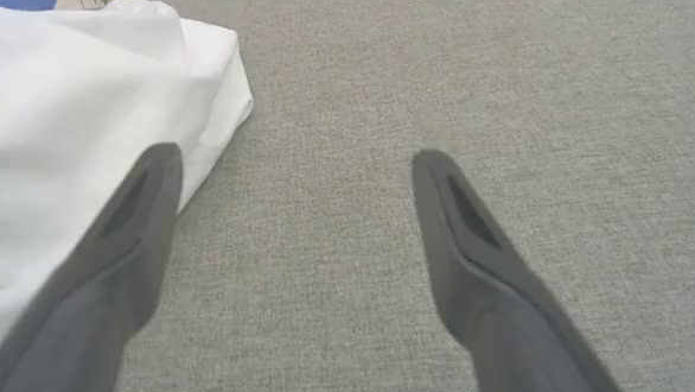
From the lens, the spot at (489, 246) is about 9.0 cm away.
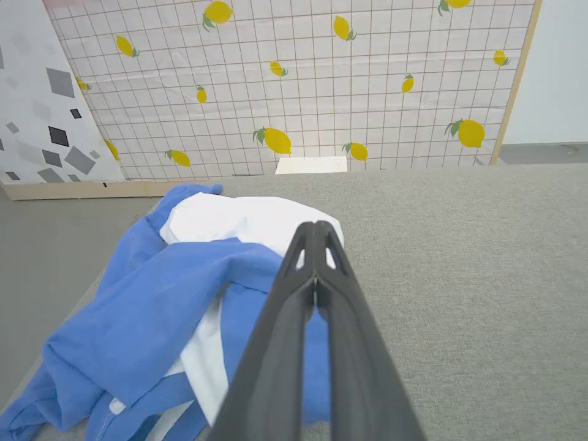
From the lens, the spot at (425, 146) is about 91.5 cm away.
